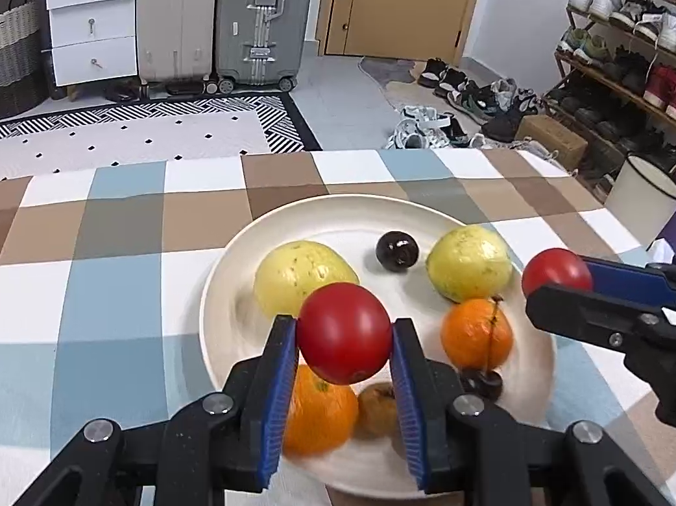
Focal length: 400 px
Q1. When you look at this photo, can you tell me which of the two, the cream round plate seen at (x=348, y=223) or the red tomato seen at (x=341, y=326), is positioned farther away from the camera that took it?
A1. cream round plate

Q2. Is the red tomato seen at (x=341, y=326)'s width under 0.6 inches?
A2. Nope

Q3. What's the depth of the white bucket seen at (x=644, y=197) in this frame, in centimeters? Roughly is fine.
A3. 92

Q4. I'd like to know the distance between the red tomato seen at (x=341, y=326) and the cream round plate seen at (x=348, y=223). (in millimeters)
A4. 166

